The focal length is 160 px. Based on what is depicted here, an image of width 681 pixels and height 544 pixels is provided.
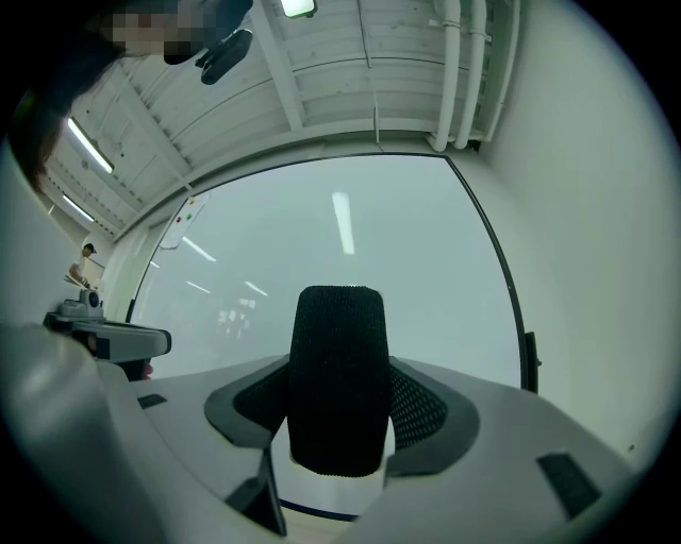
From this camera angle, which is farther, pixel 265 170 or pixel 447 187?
pixel 265 170

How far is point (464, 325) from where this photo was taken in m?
0.22

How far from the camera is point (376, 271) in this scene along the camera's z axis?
282mm

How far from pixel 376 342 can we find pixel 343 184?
0.43 m

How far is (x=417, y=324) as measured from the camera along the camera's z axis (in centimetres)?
23.3

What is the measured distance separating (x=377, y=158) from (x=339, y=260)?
40.4 cm

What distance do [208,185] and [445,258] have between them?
7.665 feet

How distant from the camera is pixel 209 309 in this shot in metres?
0.30

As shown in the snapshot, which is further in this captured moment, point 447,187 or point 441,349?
point 447,187

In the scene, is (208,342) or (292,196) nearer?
(208,342)

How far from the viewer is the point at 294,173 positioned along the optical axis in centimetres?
48.0

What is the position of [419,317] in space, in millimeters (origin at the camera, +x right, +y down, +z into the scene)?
(124, 68, 237)

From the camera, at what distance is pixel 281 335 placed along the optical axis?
256mm

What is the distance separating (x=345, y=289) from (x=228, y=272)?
356mm

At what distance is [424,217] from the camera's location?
32.2 cm

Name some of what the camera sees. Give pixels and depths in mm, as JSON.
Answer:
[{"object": "black eraser", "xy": [338, 371], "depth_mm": 80}]

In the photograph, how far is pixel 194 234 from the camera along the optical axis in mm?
440

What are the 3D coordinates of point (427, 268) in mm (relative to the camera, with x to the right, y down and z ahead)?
(155, -11, 270)
